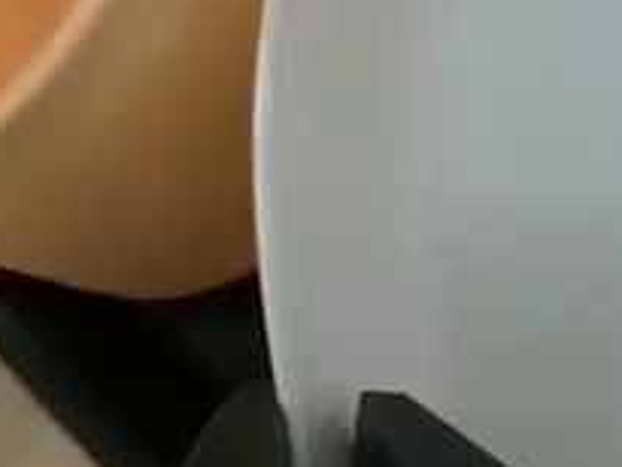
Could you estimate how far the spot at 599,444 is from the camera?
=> ~128 mm
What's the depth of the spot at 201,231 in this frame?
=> ~168 mm
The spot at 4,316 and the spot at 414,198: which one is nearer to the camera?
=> the spot at 414,198
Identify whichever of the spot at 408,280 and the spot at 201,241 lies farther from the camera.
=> the spot at 201,241
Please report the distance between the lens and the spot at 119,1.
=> ~118 mm
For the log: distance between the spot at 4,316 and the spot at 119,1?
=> ~111 mm
